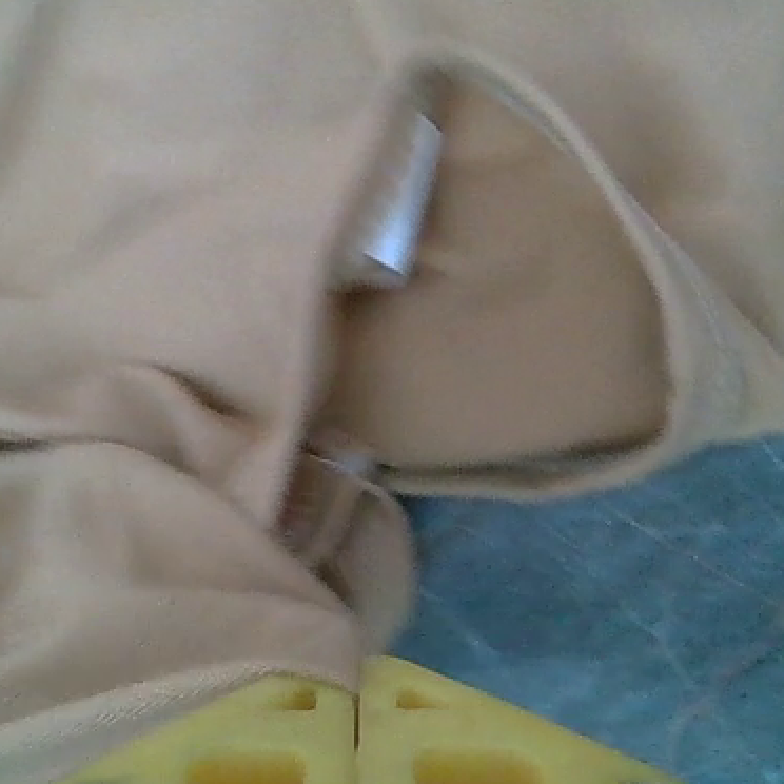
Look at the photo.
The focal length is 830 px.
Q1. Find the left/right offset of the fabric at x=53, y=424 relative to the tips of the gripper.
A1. Left by 61 mm.

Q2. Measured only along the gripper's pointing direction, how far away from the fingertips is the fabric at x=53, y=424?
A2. 73 mm.

